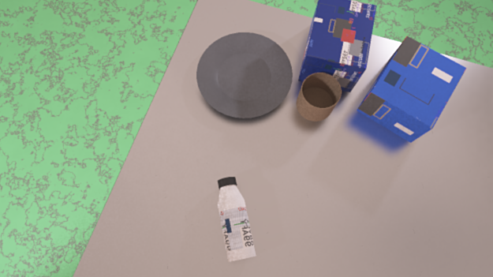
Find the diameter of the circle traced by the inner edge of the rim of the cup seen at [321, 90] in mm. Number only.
64

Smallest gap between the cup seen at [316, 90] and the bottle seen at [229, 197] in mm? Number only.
166

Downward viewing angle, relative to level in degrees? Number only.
71

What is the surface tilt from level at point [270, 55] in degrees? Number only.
19

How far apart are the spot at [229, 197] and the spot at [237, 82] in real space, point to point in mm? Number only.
221

